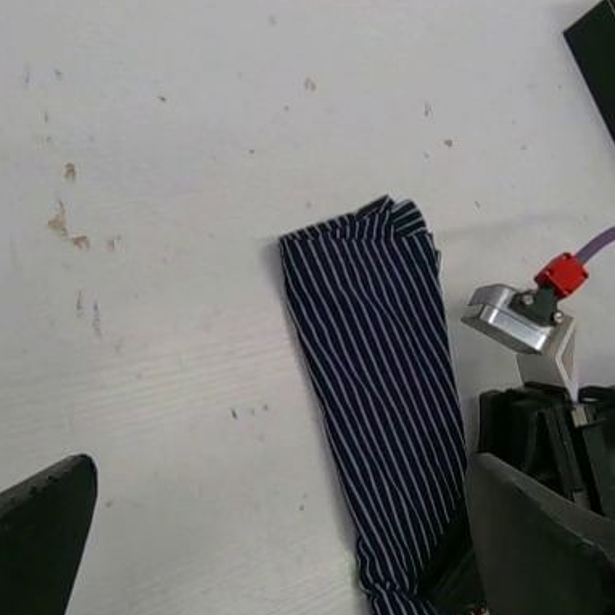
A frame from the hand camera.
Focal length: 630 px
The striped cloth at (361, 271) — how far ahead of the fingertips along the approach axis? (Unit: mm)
211 mm or so.

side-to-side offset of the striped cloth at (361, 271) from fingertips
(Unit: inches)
Looks like 1.4 in right.

